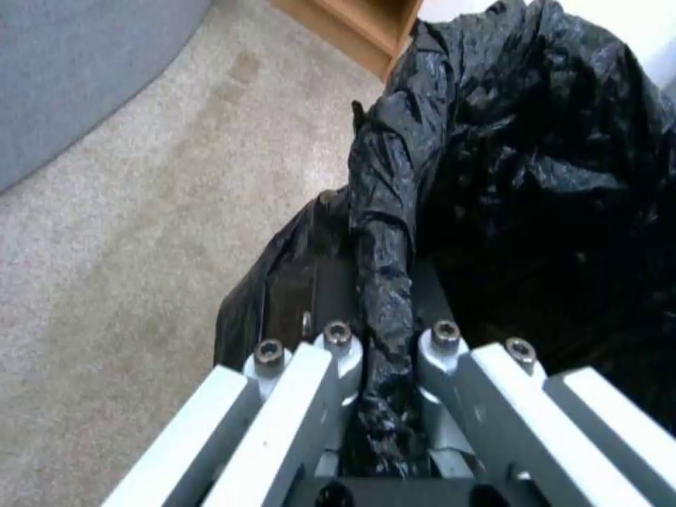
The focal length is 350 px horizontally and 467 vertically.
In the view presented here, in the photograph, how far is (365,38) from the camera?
841 mm

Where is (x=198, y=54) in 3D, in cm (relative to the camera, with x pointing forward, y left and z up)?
(62.7, 25.5, 27.1)

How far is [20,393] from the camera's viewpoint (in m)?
0.305

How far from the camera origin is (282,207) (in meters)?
0.542

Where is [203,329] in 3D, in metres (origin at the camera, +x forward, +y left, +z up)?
(0.402, 0.156, -0.068)

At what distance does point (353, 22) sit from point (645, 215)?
763mm

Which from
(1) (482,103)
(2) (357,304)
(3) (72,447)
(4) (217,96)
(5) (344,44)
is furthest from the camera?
(5) (344,44)

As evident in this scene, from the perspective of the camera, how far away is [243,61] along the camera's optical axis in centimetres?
67.4

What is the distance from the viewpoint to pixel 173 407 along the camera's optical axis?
1.157ft

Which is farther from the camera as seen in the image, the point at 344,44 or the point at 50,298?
the point at 344,44

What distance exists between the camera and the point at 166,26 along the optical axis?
0.530m

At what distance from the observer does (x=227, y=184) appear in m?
0.515

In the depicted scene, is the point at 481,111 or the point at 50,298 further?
the point at 50,298

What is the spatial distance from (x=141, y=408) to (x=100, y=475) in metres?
0.052

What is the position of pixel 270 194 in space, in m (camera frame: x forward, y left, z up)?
(0.543, 0.105, 0.068)

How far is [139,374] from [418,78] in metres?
0.354

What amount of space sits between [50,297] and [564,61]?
450 mm

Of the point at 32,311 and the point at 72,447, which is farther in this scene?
the point at 32,311

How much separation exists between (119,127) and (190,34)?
0.222 meters

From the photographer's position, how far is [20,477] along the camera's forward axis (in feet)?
0.928

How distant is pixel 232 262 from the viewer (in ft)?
1.509

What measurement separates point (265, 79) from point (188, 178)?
26.6 cm

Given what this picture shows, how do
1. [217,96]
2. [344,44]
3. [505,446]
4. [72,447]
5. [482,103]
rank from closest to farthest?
[505,446]
[482,103]
[72,447]
[217,96]
[344,44]
